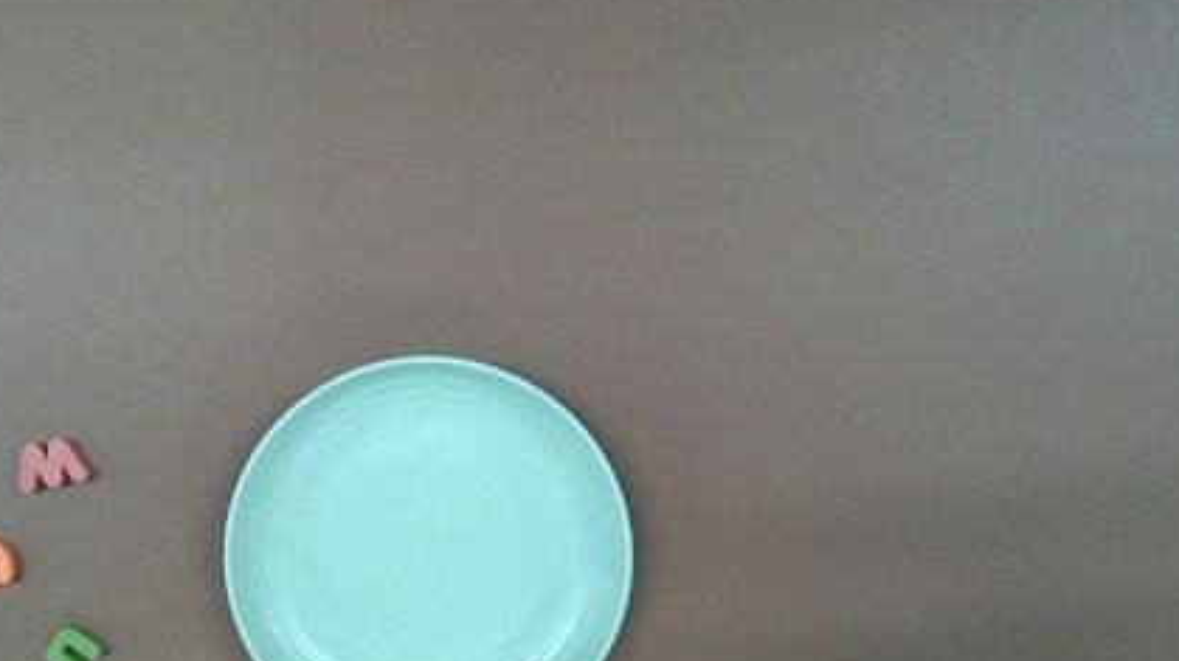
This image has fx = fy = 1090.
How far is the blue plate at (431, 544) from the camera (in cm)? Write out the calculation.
Actual span ≈ 19.7 cm
Edges: (226, 556), (631, 556)
Apparent span = 631 − 226 = 405 px
Depth = focal length × actual span ÷ apparent span = 1090 × 19.7 ÷ 405 = 53.0 cm
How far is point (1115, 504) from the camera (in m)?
0.542
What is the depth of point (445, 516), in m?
0.547
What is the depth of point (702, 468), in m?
0.546
